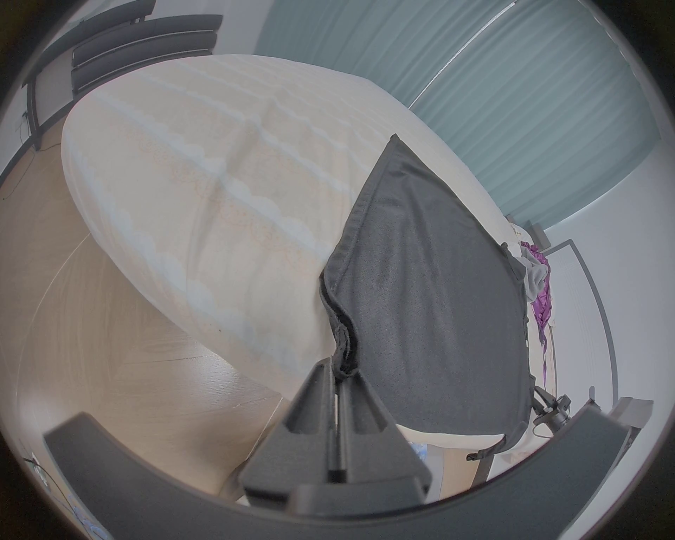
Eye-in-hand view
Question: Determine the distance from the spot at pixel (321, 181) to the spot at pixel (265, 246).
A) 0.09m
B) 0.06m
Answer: A

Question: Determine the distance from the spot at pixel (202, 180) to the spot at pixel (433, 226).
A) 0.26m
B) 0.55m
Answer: A

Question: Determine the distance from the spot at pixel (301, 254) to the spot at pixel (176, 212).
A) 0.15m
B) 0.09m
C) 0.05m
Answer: B

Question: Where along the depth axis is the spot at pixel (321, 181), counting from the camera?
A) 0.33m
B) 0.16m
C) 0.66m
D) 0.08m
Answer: B

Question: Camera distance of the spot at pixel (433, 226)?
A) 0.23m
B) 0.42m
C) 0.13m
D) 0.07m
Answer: A

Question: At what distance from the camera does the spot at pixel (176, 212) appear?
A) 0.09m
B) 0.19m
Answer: A

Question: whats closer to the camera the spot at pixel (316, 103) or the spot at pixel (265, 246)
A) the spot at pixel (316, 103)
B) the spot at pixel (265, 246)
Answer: B

